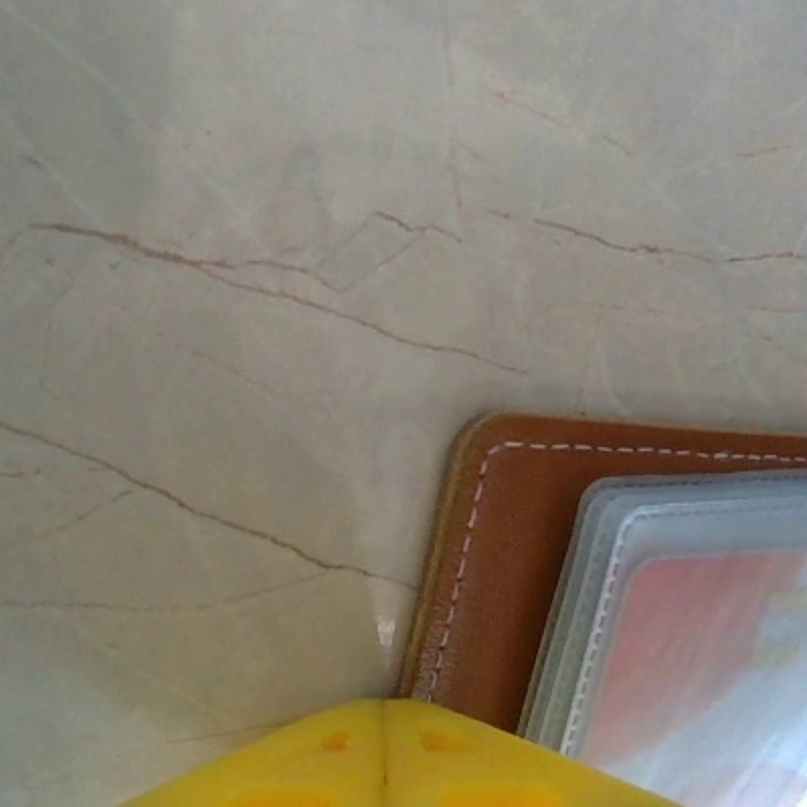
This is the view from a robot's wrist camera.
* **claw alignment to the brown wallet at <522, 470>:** Right 1cm; up 3cm.
